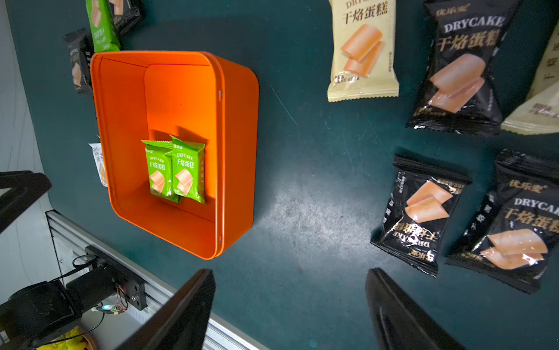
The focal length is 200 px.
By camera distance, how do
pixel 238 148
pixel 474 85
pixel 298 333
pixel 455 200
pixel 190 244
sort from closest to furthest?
pixel 474 85 < pixel 455 200 < pixel 238 148 < pixel 190 244 < pixel 298 333

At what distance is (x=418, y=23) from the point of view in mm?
145

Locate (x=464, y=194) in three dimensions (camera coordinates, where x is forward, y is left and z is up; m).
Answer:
(0.153, -0.143, -0.016)

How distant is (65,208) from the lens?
49.5 centimetres

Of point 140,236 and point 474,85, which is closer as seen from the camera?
point 474,85

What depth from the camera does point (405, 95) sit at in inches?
6.18

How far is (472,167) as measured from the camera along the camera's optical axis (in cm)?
14.8

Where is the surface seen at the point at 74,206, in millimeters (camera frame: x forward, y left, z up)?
(466, 496, -76)

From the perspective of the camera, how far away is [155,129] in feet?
0.93

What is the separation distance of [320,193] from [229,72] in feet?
0.44

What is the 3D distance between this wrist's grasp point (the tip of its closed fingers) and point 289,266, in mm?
154

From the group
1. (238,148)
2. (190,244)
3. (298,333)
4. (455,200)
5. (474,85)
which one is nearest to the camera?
(474,85)

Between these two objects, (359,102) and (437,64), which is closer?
(437,64)

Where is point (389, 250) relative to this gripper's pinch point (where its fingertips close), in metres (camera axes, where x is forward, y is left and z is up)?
(0.083, -0.092, -0.016)

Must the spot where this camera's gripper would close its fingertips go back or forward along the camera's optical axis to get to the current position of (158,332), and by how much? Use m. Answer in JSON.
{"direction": "back", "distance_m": 0.026}

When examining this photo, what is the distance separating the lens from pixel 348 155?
0.18m

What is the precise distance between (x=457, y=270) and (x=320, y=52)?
0.21 m

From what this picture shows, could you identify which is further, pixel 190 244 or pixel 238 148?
pixel 190 244

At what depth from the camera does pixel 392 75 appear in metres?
0.15

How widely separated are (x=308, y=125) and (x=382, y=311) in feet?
0.49

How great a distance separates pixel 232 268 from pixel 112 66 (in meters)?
0.28

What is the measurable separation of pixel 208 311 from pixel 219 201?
0.323 feet

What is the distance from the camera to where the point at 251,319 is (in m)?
0.28

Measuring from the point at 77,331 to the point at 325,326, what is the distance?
80.4 cm

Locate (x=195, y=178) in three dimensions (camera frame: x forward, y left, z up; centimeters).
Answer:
(24.6, 11.0, -0.8)

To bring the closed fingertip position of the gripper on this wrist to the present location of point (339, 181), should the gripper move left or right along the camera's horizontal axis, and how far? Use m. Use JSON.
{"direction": "right", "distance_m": 0.051}

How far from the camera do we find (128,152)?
0.27 m
